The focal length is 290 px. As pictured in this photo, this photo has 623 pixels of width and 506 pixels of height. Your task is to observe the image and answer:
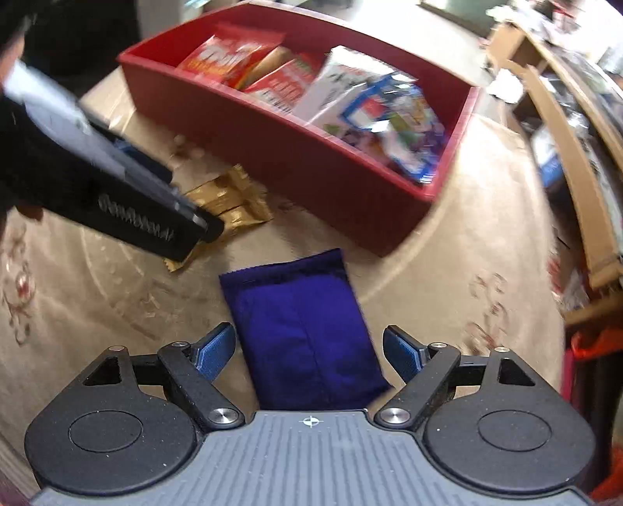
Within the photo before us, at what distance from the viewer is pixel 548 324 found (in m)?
0.198

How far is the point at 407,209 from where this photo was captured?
0.147 m

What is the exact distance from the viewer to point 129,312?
0.542 ft

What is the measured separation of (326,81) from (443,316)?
7.73 inches

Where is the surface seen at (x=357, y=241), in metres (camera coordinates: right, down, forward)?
(0.032, -0.015, 0.202)

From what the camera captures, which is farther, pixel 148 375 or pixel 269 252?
pixel 269 252

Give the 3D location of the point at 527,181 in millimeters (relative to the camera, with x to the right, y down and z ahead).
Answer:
(255, -96, 265)

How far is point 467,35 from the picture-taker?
1380 mm

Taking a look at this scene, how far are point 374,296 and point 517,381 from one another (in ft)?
0.414

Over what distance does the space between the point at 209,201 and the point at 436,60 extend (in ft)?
4.302

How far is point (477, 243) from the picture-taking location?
21.8cm

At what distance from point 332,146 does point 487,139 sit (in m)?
0.259

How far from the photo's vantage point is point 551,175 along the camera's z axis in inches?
18.91

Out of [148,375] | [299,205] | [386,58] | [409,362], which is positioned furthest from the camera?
[386,58]

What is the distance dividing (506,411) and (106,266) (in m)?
0.232

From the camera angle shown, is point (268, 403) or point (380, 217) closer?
point (268, 403)

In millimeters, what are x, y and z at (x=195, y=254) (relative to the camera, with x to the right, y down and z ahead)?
(-79, -5, 186)

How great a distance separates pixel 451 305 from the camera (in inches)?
7.65

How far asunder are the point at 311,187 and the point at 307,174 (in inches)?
0.40

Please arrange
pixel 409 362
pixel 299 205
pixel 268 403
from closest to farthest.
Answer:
pixel 409 362
pixel 268 403
pixel 299 205

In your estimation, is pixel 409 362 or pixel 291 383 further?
pixel 291 383

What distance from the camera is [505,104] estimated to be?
2.195 feet

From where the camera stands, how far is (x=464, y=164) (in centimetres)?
25.3
